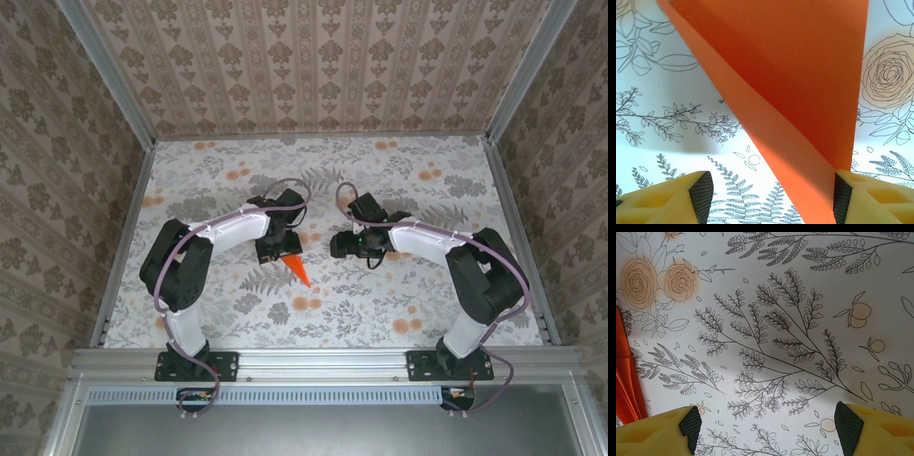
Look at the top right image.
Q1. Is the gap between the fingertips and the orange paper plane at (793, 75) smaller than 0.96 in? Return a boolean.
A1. false

